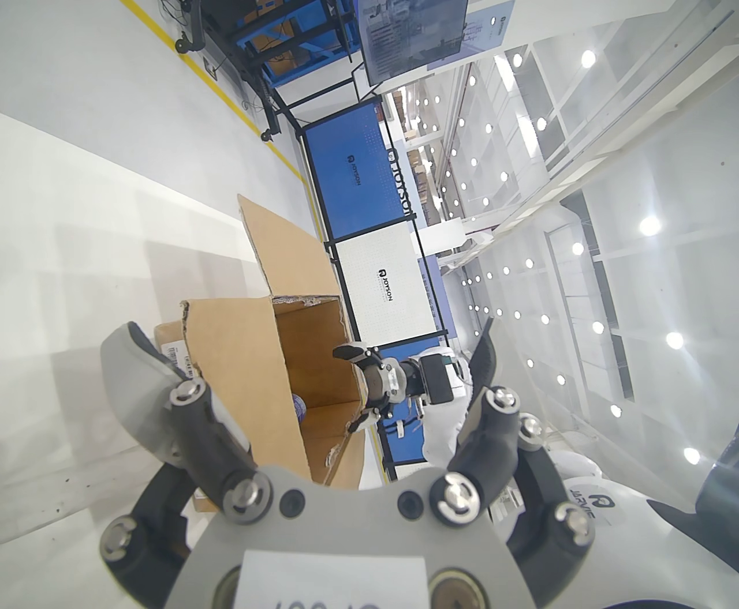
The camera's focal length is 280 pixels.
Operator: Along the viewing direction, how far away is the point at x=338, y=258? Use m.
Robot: 3.42
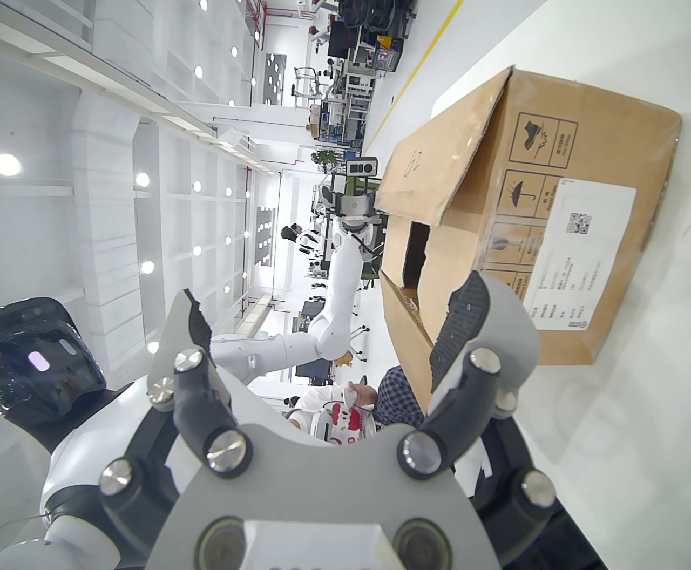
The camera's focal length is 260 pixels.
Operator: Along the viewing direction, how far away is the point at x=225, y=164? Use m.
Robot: 6.30
